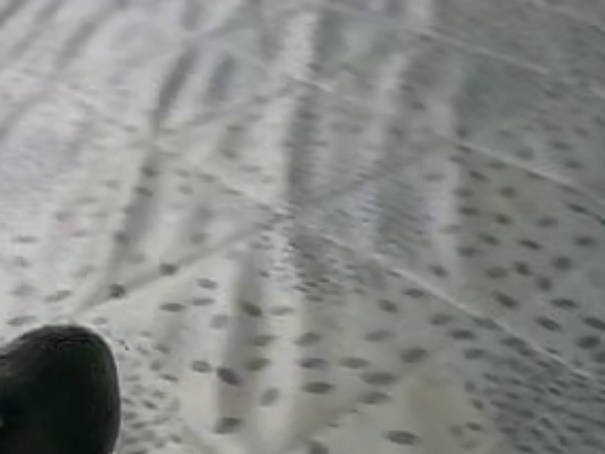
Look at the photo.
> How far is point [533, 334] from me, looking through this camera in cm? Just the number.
26.6
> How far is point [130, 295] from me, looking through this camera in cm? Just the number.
29.9
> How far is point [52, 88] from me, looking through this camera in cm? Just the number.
46.4
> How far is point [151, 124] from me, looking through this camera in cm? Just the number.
41.8
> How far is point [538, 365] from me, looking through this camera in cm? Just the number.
25.3
